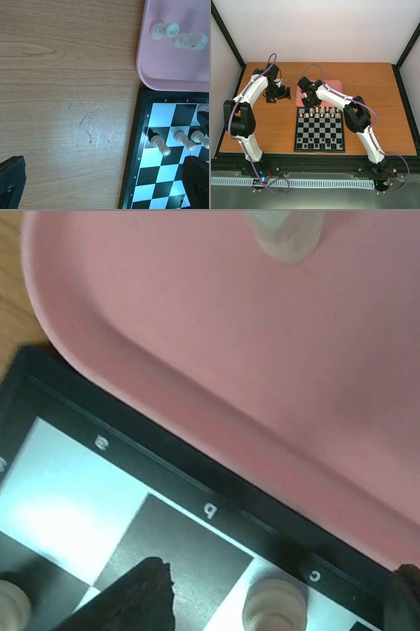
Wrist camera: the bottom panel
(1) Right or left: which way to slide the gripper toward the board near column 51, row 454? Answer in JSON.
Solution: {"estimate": "left"}
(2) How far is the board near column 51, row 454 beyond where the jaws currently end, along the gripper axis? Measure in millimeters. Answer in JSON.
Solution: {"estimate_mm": 29}
